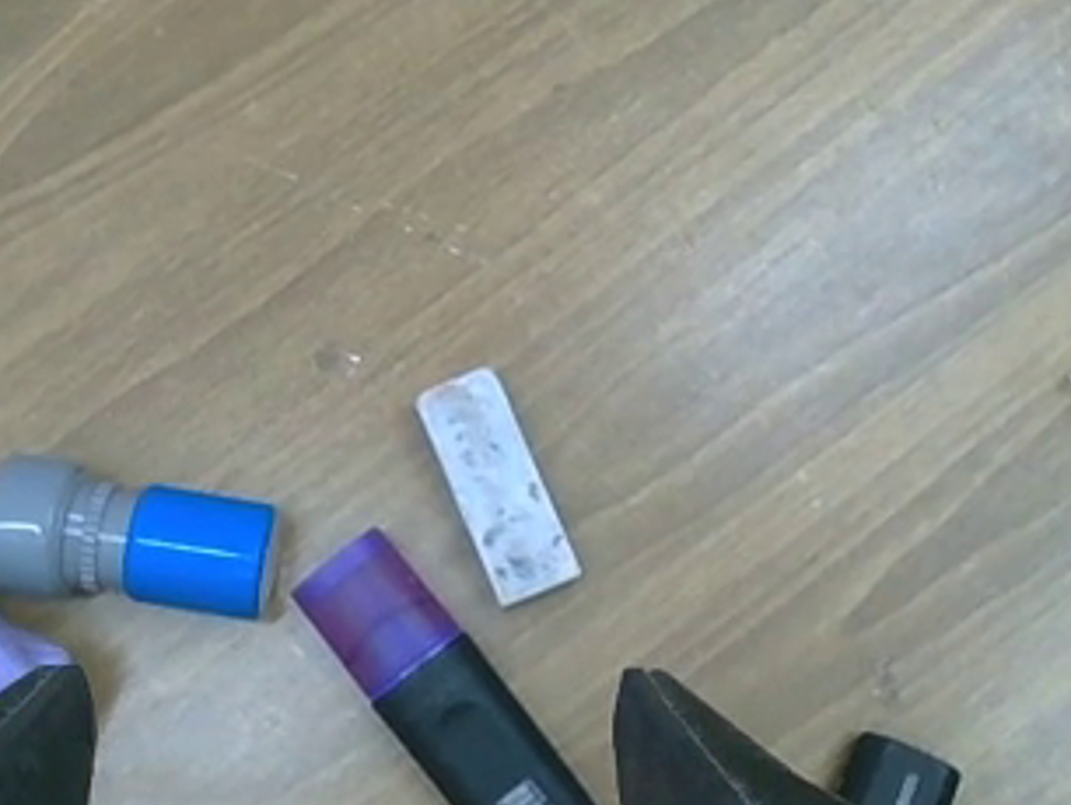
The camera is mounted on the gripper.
**Would the blue-capped stub go between two walls 2cm apart? Answer yes or no.**
no

**Camera distance of the blue-capped stub (centimetres)?**
30.6cm

**So how far away from us is the purple-capped black marker in this picture (centimetres)?**
31.1cm

**How long would a straight line from the purple-capped black marker at (425,677) to the blue-capped stub at (201,547) be (centimetres)?**
5.8cm

